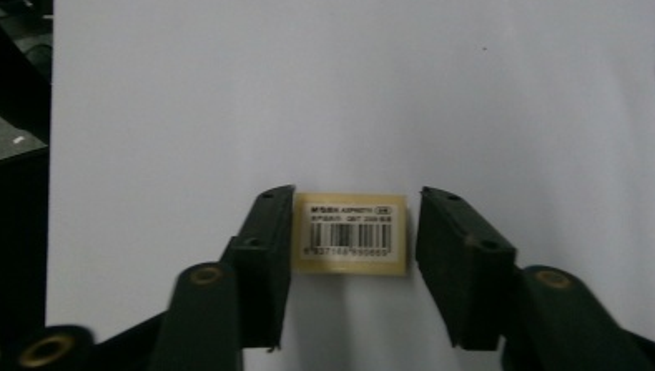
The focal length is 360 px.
In camera coordinates, the small barcoded eraser near x=348, y=237 has a depth of 10 cm.
Ranking point x=589, y=346 and point x=408, y=223 by depth, the farther comes out as point x=408, y=223.
A straight line from the small barcoded eraser near x=348, y=237 to point x=589, y=346 would be 6 cm long.
The distance from the camera to point x=605, y=230 comes out to 11 cm.
